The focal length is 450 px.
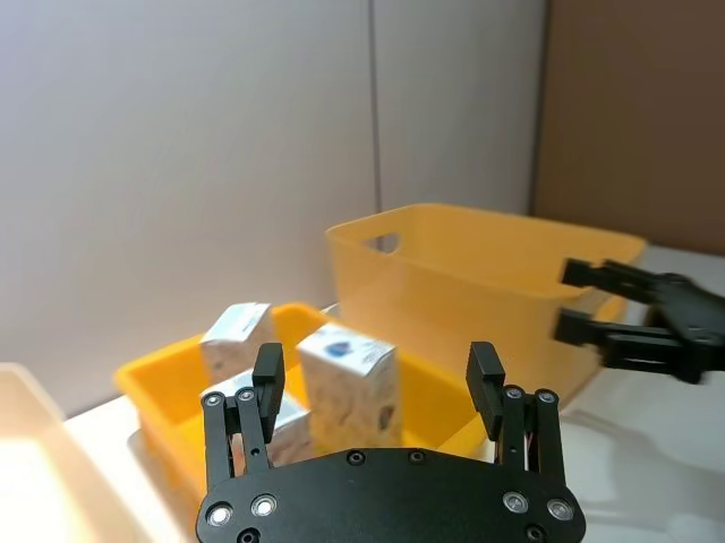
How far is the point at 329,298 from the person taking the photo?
1.999 ft

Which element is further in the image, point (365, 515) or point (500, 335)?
point (500, 335)

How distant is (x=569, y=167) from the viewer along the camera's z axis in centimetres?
84.6

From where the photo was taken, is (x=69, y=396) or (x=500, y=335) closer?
(x=500, y=335)

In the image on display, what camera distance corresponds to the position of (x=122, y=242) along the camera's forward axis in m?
0.405

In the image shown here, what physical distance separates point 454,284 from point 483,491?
279mm

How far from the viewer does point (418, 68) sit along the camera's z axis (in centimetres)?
61.2

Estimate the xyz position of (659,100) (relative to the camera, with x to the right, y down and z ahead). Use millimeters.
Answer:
(477, -278, 705)

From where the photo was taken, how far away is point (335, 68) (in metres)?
0.520

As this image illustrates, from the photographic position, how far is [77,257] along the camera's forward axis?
15.06 inches

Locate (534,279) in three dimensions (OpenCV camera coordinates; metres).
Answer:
(0.213, 0.008, 0.549)

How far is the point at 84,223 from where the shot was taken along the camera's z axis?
37.9 cm

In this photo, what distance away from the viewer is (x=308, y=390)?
32.1 centimetres

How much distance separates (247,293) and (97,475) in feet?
0.955

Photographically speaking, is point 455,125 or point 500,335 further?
point 455,125

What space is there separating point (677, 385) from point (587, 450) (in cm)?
14.3

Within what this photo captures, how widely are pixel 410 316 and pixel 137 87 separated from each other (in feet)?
1.055

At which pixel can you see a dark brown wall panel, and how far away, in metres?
[634,102], 0.731 metres
